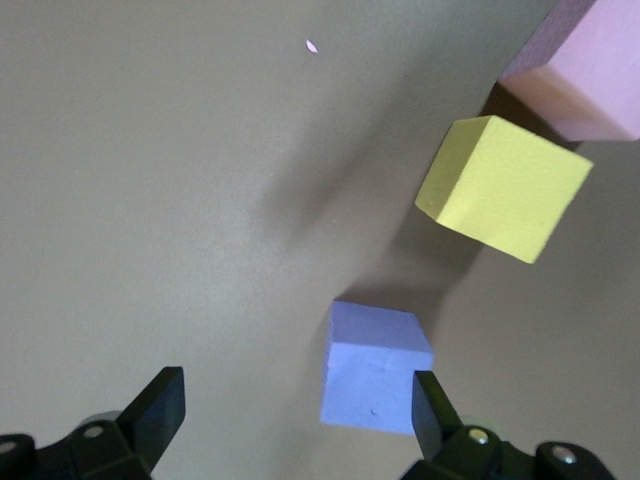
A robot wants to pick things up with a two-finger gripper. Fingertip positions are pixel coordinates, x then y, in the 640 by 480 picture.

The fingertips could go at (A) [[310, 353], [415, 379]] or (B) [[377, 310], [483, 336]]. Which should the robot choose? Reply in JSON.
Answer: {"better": "A", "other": "finger_hits_object"}

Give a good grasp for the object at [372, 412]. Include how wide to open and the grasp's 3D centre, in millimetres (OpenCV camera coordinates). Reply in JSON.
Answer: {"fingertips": [[310, 353], [415, 370]], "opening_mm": 74, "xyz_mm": [28, 81, 267]}

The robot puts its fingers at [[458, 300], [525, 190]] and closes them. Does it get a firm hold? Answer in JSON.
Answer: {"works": false, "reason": "finger_hits_object"}

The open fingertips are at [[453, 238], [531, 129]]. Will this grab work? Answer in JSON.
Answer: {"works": true}

